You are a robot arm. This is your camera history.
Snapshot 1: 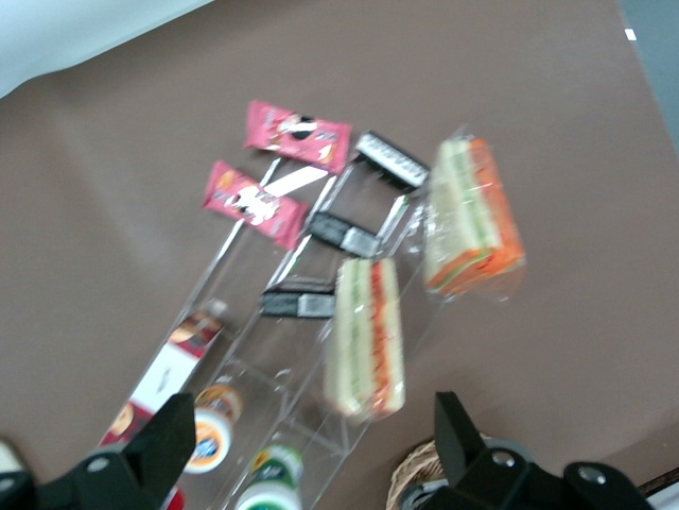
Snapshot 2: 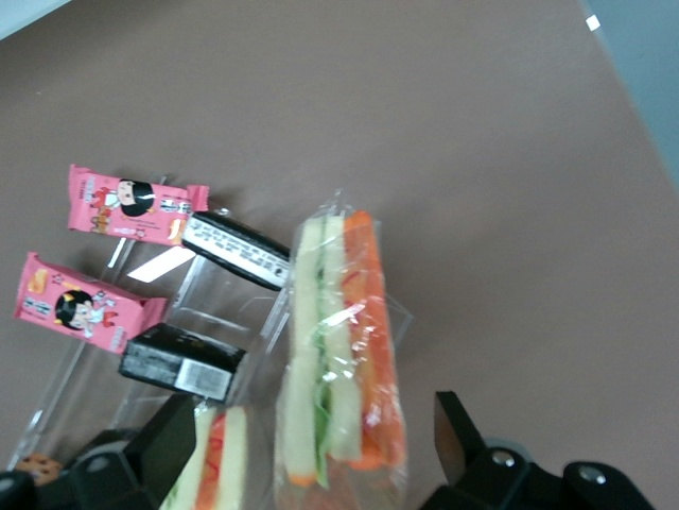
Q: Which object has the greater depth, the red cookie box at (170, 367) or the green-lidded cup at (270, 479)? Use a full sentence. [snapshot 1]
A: Between the green-lidded cup at (270, 479) and the red cookie box at (170, 367), the one that lies farther from the camera is the red cookie box.
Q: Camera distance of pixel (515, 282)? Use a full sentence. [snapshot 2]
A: From where the picture was taken, pixel (515, 282) is about 0.422 m away.
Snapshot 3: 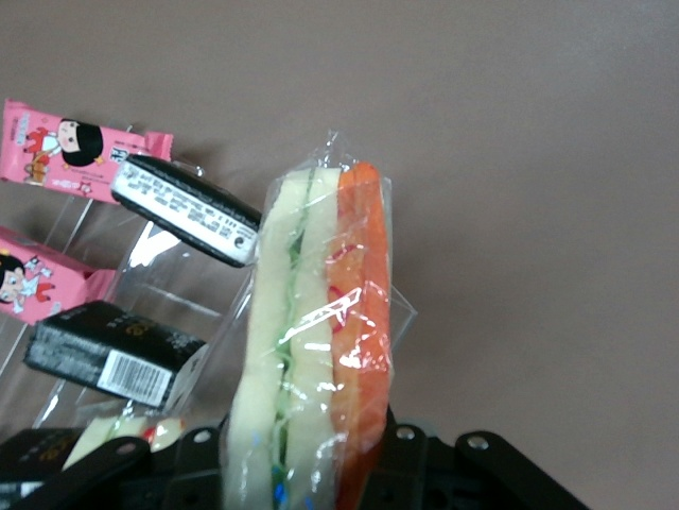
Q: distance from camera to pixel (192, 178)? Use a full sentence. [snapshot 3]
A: Pixel (192, 178) is at a depth of 0.206 m.
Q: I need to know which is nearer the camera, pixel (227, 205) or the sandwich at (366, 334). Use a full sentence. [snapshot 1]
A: Depth-wise, of pixel (227, 205) and the sandwich at (366, 334), the nearer is the sandwich at (366, 334).
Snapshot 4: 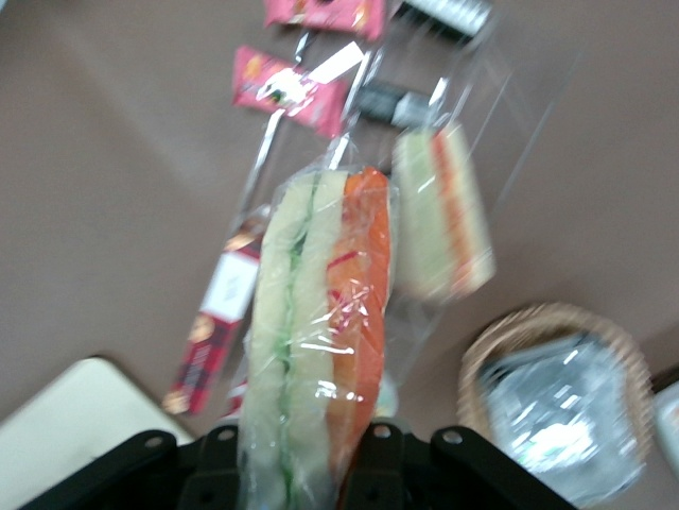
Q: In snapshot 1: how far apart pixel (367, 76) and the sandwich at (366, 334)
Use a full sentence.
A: The straight-line distance between pixel (367, 76) and the sandwich at (366, 334) is 0.364 m.
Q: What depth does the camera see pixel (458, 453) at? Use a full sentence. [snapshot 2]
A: Looking through the camera, pixel (458, 453) is about 0.107 m away.
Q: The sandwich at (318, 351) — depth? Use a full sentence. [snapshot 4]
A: The distance between the camera and the sandwich at (318, 351) comes out to 0.135 m.
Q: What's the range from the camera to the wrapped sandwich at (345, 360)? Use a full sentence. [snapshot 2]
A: The z-distance from the camera to the wrapped sandwich at (345, 360) is 0.199 m.
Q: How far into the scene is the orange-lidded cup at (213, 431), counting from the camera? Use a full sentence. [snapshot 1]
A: From where the picture was taken, the orange-lidded cup at (213, 431) is about 0.383 m away.
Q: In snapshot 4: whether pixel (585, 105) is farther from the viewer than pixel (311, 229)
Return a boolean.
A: True
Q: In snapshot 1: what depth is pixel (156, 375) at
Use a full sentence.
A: The depth of pixel (156, 375) is 0.436 m.
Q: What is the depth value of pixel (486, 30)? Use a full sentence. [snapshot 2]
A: Along the camera's viewing axis, pixel (486, 30) is 0.411 m out.
